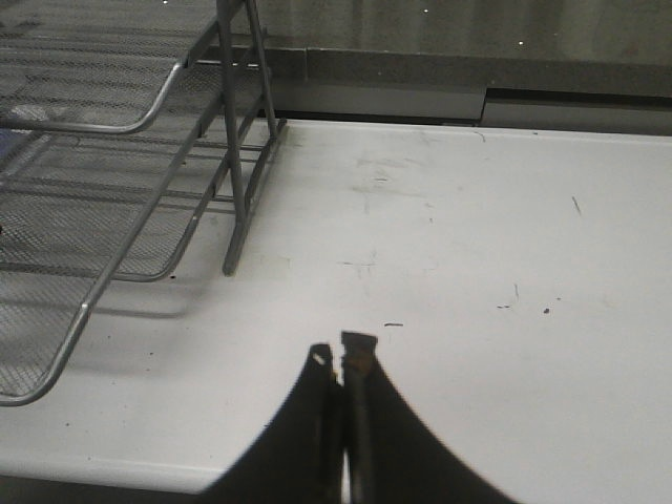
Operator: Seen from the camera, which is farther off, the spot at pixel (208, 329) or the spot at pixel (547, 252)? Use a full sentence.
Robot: When the spot at pixel (208, 329) and the spot at pixel (547, 252) are compared by camera distance, the farther is the spot at pixel (547, 252).
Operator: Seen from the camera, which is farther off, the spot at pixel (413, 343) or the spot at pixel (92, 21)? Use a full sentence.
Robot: When the spot at pixel (413, 343) and the spot at pixel (92, 21) are compared by camera distance, the farther is the spot at pixel (92, 21).
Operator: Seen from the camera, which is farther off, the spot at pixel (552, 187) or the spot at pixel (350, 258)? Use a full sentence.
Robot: When the spot at pixel (552, 187) and the spot at pixel (350, 258) are compared by camera distance, the farther is the spot at pixel (552, 187).
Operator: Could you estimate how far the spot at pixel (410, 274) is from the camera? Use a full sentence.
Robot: The camera is separated from the spot at pixel (410, 274) by 46.5 cm.
